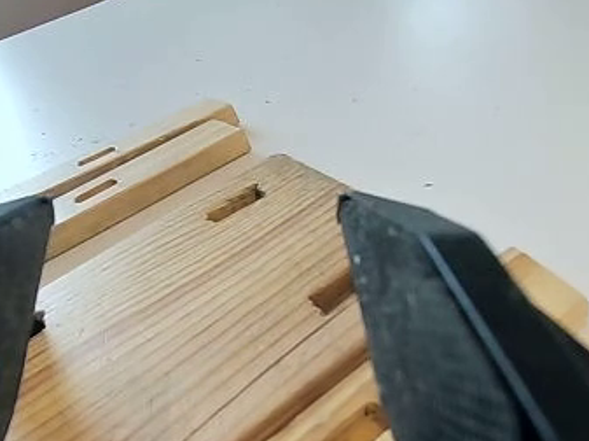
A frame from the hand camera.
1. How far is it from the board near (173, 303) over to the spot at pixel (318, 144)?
0.177 metres.
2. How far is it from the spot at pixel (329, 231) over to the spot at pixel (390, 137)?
0.127 metres.
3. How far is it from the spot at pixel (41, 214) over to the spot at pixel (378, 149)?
0.271 metres.
